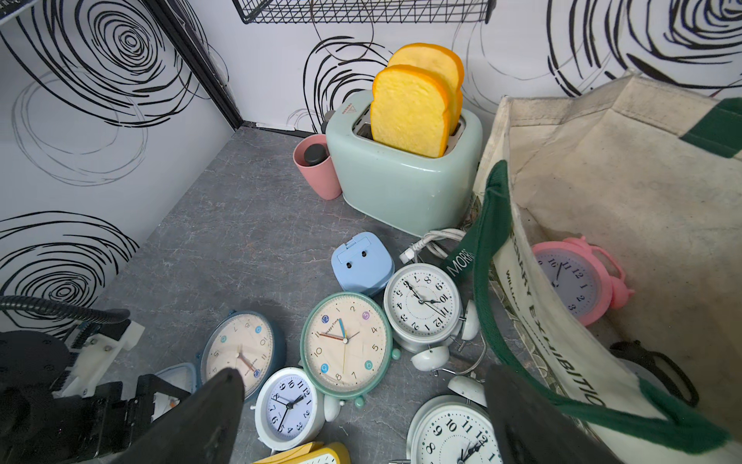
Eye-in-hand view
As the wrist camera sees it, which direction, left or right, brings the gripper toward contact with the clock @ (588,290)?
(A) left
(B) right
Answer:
B
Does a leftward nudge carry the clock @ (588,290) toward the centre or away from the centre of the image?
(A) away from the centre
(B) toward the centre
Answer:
B
